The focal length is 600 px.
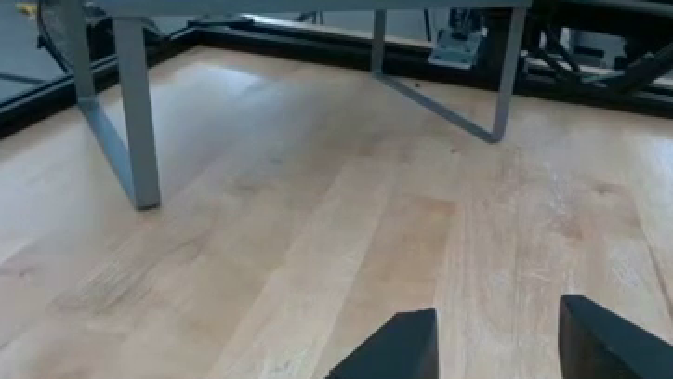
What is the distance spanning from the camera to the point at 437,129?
0.560 m

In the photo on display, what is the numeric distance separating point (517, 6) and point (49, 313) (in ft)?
1.266

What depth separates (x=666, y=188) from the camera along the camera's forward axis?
468mm

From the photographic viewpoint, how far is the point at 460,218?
41.4 cm

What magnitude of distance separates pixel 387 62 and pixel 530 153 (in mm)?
238

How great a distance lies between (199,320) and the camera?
31.5 cm

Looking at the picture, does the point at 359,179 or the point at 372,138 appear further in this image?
the point at 372,138

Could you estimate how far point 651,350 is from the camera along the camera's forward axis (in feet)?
0.241

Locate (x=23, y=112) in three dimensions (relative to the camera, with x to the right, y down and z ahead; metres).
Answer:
(-0.244, -0.060, 0.524)

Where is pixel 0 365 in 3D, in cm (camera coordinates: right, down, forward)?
(-14.6, 7.8, 28.9)

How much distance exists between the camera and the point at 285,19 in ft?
2.677

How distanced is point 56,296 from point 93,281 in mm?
19

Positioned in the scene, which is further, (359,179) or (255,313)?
(359,179)

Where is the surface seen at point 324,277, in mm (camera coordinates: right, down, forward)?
(-6, 51, 349)

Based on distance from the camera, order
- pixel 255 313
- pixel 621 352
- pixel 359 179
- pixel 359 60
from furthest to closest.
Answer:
pixel 359 60 → pixel 359 179 → pixel 255 313 → pixel 621 352

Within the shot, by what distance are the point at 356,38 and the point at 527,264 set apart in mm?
463

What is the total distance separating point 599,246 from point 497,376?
15.5cm

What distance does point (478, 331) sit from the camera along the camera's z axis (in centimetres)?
30.8

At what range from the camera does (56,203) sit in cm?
41.8

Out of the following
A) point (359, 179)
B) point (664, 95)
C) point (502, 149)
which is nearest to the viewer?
point (359, 179)

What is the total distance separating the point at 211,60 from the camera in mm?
712

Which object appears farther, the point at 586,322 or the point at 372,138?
the point at 372,138

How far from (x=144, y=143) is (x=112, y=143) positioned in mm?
100
